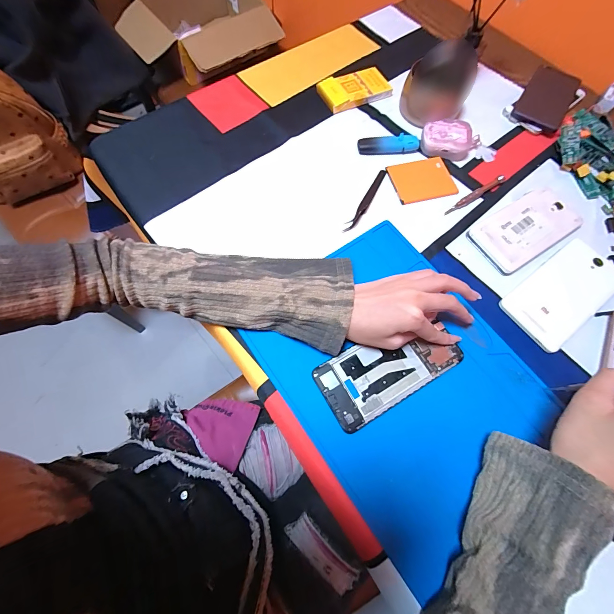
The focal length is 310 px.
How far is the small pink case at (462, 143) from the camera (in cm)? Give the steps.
Edge pixels: (421, 150), (495, 150)
Actual size across the line of sight ≈ 10.3 cm
Size in the image = 495 - 421 = 74 px
Distance = focal length · actual size / size in the image = 310 · 10.3 / 74 = 43.1 cm
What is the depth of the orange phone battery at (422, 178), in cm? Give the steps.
Edge pixels: (393, 185), (450, 174)
Actual size across the line of sight ≈ 7.8 cm
Size in the image = √((450 - 393)² + (185 - 174)²) = 58 px
Distance = focal length · actual size / size in the image = 310 · 7.8 / 58 = 41.7 cm
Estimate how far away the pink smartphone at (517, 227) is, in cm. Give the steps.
Edge pixels: (484, 255), (563, 202)
Actual size across the line of sight ≈ 11.9 cm
Size in the image = √((563 - 484)² + (255 - 202)²) = 95 px
Distance = focal length · actual size / size in the image = 310 · 11.9 / 95 = 38.8 cm
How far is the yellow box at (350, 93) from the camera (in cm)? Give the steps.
Edge pixels: (321, 98), (385, 78)
Actual size across the line of sight ≈ 10.1 cm
Size in the image = √((385 - 321)² + (98 - 78)²) = 67 px
Distance = focal length · actual size / size in the image = 310 · 10.1 / 67 = 46.7 cm
